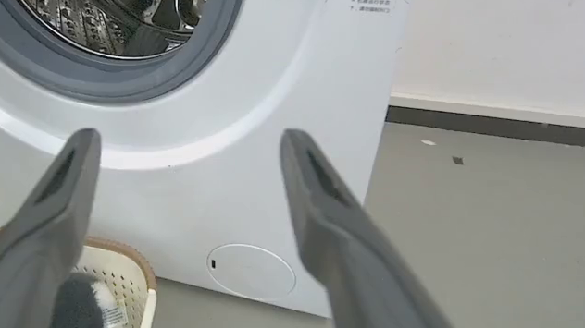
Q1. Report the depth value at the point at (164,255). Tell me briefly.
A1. About 23.9 in from the camera.

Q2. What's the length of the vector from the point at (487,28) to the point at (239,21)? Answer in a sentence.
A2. My estimate is 25.2 in.

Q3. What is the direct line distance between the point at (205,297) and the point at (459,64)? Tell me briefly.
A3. Roughly 25.4 in.

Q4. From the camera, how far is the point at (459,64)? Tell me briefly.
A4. Close to 37.2 in.

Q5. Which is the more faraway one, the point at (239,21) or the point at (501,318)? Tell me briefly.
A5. The point at (501,318), by depth.

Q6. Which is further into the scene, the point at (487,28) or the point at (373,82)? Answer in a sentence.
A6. The point at (487,28) is the farther one.

